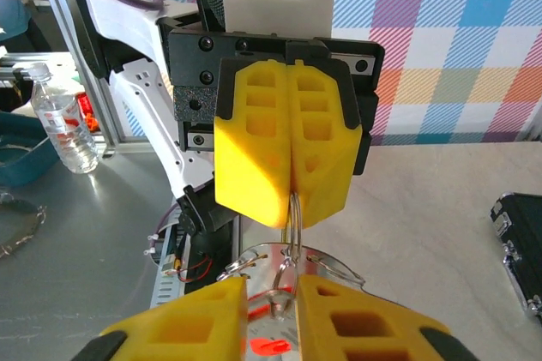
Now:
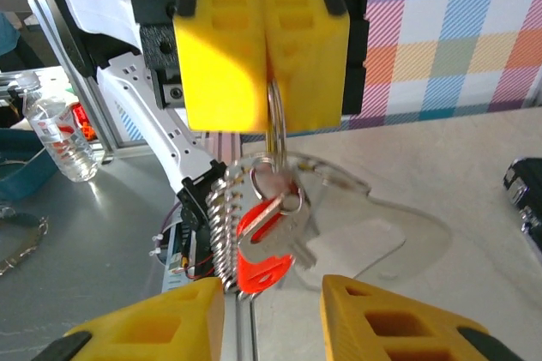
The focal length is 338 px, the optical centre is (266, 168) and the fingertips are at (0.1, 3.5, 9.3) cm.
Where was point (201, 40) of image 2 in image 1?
[237, 145]
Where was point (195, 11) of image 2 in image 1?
[233, 112]
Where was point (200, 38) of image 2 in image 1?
[235, 142]
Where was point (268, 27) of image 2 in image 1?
[294, 135]
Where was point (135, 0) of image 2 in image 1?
[172, 64]
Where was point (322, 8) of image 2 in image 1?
[339, 116]
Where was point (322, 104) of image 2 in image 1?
[332, 202]
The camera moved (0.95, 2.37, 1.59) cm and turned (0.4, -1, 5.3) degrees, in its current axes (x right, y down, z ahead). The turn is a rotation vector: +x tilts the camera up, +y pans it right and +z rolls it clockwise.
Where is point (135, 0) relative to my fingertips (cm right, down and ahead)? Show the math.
Match in image 1: (172, 64)
Lens distortion: small
With the camera's turn undone = (172, 64) rotated by (-0.4, 1, -5.3) degrees = (169, 76)
Shift in y = 76 - 0 = 76 px
Pixels from centre = 76 - 168 = -92 px
Depth = (focal length * move down - pixels from centre * move ahead) / shift = (338 * 2.37 - (-92) * 1.59) / 76 = (801.06 - (-146.28)) / 76 = 947.34 / 76 = 12.5 cm
Right of the camera = (x - centre x) * depth / focal length = (135 - 266) * 12.5 / 338 = -4.8 cm
Down from the camera = (y - centre y) * depth / focal length = (0 - 168) * 12.5 / 338 = -6.2 cm
From the fingertips = (right, down, depth) - fingertips = (-4.8, -6.2, 12.5) - (0.1, 3.5, 9.3) = (-4.9, -9.7, 3.2) cm
Between the fingers? no
